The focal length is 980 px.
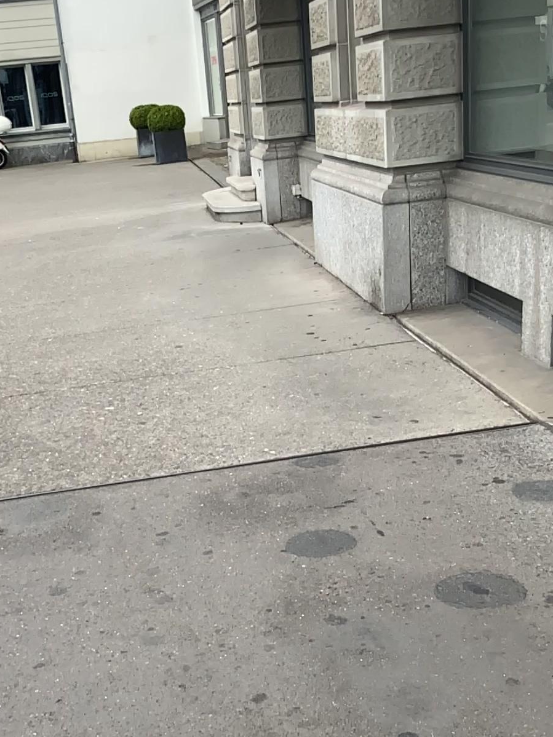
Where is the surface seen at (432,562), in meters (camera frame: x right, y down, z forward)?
(0.39, 0.48, 2.43)

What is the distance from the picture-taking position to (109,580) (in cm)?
249

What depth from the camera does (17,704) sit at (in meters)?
1.91

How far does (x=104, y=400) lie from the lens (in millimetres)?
4163

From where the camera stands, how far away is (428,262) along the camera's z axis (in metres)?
5.06

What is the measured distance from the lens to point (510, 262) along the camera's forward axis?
444cm

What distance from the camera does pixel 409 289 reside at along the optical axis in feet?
16.6

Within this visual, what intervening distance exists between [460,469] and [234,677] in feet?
4.34

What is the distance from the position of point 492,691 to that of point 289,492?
4.06 feet

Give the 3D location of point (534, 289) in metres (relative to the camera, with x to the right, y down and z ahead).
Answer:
(1.05, -0.32, 4.10)

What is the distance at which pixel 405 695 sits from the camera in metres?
1.84

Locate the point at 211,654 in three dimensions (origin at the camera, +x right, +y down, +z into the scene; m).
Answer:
(-0.14, 0.61, 2.06)

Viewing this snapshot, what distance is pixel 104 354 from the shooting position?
493 centimetres

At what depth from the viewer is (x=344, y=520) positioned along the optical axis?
8.99 ft
